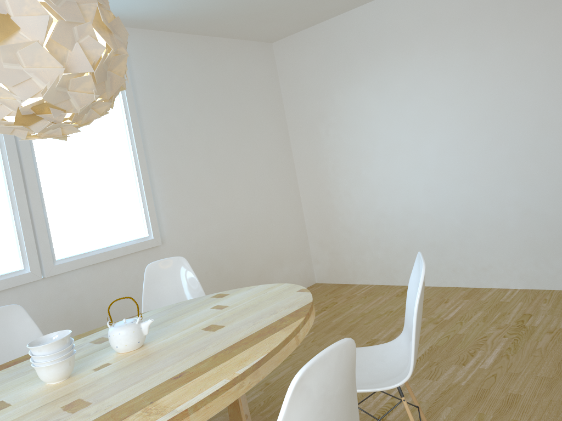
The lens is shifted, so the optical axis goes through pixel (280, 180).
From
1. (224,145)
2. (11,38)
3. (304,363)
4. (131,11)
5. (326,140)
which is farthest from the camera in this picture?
(326,140)

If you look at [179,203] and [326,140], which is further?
[326,140]

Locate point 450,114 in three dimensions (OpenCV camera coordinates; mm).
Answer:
(1454, -564, 4171)

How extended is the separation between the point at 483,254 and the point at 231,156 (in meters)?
2.43

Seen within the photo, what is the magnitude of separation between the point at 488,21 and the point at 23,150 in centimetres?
359

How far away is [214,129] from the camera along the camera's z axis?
4570 mm

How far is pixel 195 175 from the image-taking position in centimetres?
434

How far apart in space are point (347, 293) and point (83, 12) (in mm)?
3869

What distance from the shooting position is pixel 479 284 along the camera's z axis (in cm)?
421

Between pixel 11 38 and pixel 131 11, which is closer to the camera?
pixel 11 38

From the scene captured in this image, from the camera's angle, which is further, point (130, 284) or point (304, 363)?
point (130, 284)

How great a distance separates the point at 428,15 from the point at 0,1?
3579 mm

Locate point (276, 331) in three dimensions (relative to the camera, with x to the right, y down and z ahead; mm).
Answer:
(-18, 581, 1861)

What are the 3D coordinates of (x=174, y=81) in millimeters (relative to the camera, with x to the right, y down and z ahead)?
(-938, -871, 4290)

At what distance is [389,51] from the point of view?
446 centimetres

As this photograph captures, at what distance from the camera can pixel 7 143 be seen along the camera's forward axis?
3.17 m

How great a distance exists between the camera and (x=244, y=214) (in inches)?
186

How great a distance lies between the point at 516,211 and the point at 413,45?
1.66 m

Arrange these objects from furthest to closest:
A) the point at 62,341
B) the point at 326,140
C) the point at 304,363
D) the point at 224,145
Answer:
the point at 326,140 → the point at 224,145 → the point at 304,363 → the point at 62,341

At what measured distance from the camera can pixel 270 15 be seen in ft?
14.3

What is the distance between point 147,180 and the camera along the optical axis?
3911 millimetres

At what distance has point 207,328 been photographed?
2055 mm

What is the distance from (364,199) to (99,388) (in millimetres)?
3574
